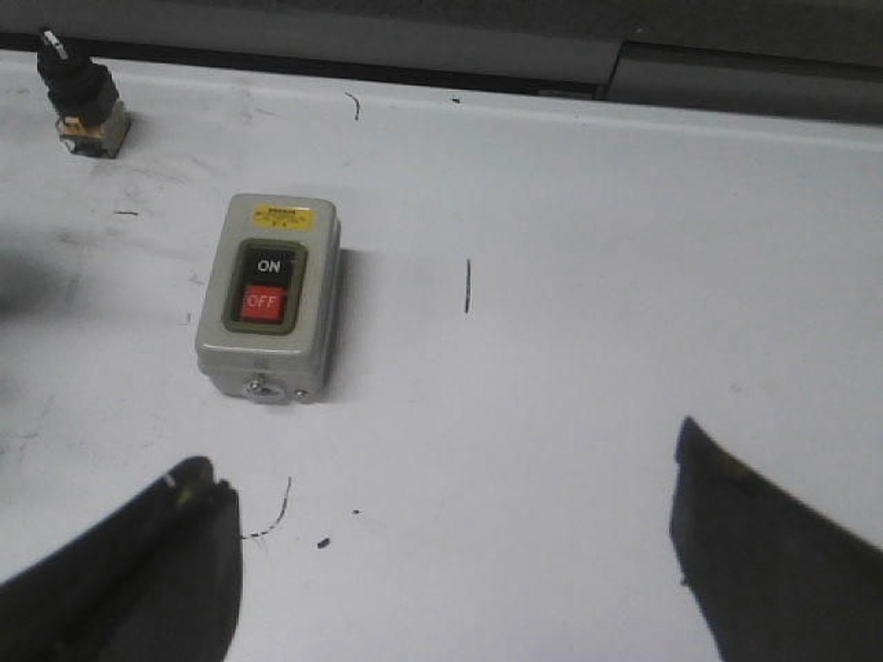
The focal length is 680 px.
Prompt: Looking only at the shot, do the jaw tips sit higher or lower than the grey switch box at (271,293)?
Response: lower

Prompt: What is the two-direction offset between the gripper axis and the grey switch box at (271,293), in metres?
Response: 0.083 to the left, 0.032 down

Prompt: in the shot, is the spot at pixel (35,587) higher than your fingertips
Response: no

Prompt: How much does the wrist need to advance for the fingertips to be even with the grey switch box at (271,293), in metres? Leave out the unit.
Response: 0.207

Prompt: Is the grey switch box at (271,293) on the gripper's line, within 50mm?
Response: no

